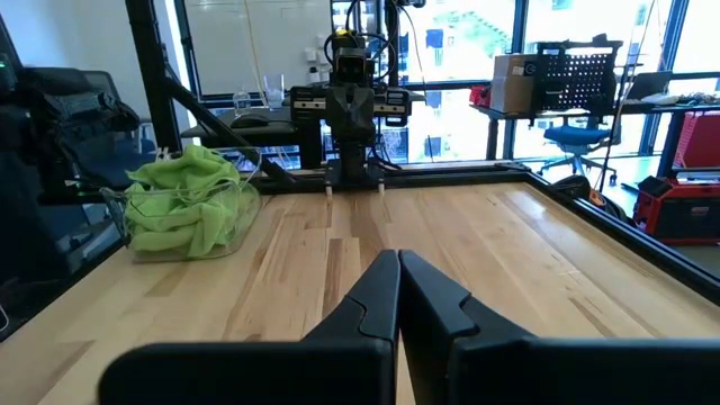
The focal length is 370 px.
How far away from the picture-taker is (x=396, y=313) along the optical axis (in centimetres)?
6.9

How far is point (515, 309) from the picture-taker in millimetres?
381

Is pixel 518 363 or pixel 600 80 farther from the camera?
pixel 600 80

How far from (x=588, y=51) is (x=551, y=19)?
1259 millimetres

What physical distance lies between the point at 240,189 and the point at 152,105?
0.297 metres

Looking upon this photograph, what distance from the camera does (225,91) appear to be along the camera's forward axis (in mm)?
3318

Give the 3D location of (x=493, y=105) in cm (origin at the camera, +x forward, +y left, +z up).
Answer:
(250.7, -86.7, 67.6)

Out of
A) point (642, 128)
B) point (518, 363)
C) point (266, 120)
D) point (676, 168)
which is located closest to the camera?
point (518, 363)

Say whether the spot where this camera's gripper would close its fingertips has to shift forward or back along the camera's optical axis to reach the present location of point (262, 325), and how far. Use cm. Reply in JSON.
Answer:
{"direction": "forward", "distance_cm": 26.3}

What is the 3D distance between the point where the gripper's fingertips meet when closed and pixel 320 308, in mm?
307

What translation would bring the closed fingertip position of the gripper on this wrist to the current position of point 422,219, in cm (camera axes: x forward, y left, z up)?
(50.1, -8.1, -0.9)

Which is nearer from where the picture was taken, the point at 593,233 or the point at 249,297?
the point at 249,297

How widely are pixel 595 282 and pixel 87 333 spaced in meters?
0.555

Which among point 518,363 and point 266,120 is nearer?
point 518,363

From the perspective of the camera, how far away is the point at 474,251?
0.501m

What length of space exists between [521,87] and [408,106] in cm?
203.4

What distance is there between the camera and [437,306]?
0.230ft

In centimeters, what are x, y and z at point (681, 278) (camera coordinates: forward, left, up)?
(41.6, -36.2, -8.7)

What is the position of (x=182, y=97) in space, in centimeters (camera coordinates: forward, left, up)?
(67.9, 34.6, 19.9)

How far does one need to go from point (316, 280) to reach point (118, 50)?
3.542 meters

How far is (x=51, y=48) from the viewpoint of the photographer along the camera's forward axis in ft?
9.367

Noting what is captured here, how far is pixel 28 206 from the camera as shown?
729 millimetres

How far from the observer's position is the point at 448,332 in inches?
2.40

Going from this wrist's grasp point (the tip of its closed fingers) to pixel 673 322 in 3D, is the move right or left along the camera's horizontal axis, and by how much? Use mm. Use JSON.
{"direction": "right", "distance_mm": 288}

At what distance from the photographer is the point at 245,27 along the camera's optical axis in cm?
312.9

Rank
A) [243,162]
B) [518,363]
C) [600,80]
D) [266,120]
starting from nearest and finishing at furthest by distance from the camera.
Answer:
[518,363] → [243,162] → [266,120] → [600,80]

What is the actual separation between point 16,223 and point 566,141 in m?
3.409
